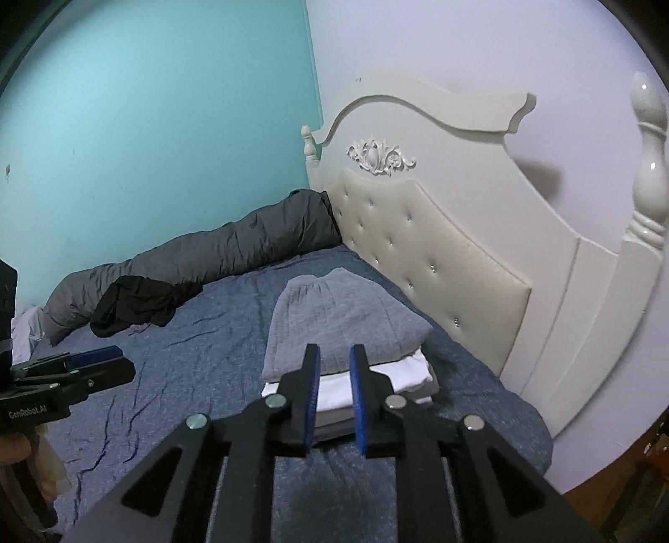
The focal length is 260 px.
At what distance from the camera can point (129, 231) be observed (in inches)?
40.61

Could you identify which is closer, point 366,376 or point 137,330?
point 366,376

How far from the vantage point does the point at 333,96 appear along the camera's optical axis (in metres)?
0.925

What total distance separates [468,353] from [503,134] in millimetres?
436

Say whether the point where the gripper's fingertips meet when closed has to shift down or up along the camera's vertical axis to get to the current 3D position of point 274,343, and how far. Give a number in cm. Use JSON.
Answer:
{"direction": "down", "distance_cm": 4.9}

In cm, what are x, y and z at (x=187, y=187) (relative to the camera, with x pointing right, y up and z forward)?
(-73.6, 51.6, 107.3)

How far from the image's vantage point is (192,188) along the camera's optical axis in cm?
108.6

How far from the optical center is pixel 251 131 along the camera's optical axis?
105.9cm

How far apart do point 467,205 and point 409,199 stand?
0.178 meters

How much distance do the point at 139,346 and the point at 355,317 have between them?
82.9cm

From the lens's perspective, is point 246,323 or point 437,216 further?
point 246,323

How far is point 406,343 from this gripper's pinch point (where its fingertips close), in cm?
26.4

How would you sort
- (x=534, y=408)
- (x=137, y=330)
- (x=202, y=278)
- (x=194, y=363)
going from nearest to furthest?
(x=534, y=408), (x=194, y=363), (x=137, y=330), (x=202, y=278)

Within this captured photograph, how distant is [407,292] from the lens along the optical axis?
0.725 meters

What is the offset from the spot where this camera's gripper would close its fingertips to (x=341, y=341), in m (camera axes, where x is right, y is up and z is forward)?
(0.008, -0.038, 0.243)

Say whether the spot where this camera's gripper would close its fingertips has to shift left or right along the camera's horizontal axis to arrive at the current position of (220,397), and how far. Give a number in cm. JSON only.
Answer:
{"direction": "left", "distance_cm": 27.9}

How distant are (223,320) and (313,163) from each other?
0.883 metres

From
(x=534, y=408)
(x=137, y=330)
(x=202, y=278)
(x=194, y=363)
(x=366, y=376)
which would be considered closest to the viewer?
(x=366, y=376)

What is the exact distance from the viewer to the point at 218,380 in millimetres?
596

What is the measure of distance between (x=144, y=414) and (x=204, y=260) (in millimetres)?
690

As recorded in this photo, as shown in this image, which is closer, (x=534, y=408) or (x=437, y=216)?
(x=534, y=408)

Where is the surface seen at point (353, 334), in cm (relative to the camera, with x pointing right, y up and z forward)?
(2.6, -6.5, 37.9)

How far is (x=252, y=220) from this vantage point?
1.067m

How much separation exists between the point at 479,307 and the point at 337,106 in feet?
2.424

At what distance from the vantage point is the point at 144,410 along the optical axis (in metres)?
0.502

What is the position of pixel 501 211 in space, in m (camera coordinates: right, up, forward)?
(0.273, 0.131, 0.352)

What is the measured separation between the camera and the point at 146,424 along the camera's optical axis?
18.34 inches
